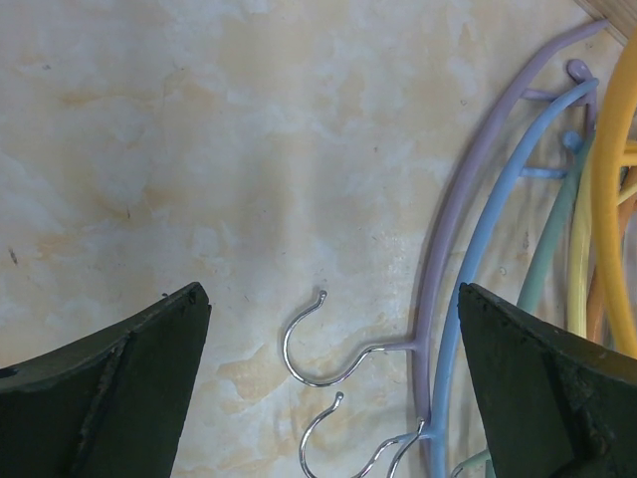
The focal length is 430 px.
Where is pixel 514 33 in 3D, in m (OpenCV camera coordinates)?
(0.121, -0.127, 0.260)

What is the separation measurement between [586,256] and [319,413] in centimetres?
18.1

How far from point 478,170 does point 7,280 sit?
26.3 centimetres

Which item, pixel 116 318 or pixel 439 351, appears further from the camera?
pixel 439 351

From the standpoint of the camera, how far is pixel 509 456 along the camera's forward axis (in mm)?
104

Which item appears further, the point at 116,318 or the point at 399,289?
the point at 399,289

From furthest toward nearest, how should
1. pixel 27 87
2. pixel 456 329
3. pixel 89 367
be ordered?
pixel 456 329
pixel 27 87
pixel 89 367

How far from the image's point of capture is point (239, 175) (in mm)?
232

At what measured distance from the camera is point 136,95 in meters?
0.217

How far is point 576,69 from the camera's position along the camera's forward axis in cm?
26.8

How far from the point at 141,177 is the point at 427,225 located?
0.162 meters

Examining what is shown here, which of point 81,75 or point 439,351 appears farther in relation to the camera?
point 439,351

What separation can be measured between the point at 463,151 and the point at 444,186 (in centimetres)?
2.5

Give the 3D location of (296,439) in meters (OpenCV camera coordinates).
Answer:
(-0.013, 0.118, 0.253)

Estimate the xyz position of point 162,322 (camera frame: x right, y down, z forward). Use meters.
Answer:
(-0.040, 0.021, 0.111)

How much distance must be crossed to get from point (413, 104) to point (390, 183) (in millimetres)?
49

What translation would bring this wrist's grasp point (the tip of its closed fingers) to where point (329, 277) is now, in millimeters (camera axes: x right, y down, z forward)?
(2, 3, 99)

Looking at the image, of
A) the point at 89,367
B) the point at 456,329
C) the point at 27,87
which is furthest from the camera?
the point at 456,329

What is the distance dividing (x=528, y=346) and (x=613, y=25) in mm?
281

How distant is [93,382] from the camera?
80 millimetres

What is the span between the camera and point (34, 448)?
65 millimetres

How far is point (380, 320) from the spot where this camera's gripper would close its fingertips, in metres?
0.117

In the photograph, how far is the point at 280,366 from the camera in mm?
246

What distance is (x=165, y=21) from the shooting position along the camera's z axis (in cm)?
21.7

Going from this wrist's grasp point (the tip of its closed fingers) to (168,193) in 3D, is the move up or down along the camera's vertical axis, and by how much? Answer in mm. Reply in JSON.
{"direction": "up", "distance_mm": 43}

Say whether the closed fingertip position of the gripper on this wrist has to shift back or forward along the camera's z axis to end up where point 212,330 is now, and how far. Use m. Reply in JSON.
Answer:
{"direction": "forward", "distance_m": 0.087}

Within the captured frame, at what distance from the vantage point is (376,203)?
25.0 cm
